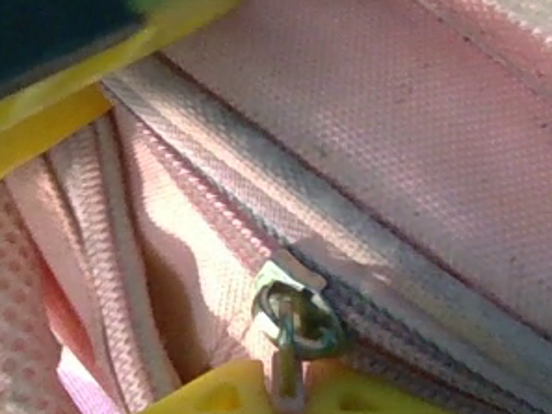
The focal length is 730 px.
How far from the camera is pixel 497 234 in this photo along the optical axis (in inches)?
3.15

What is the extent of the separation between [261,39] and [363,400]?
0.043m

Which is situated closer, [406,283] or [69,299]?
[406,283]

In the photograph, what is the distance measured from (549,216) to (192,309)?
0.049 m

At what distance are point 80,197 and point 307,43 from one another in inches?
1.67

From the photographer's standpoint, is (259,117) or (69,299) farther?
(69,299)

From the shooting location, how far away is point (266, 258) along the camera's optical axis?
3.45 inches

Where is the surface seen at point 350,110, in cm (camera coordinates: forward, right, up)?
(8.3, 0.9, 1.1)

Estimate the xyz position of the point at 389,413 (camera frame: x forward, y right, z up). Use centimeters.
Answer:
(7.9, 1.2, -2.2)

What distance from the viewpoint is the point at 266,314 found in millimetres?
90

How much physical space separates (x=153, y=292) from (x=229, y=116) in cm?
3.3

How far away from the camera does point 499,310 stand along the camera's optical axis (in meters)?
0.080

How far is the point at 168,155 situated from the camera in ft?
0.308

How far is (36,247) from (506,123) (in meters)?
0.071

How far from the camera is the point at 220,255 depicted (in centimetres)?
9.5

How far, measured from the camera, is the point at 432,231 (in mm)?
81

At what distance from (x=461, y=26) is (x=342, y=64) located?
1.4 centimetres

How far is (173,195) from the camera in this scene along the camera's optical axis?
9.8cm

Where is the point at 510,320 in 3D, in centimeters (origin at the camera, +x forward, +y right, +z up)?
(8.0, 2.5, -1.2)

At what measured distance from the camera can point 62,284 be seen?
110mm
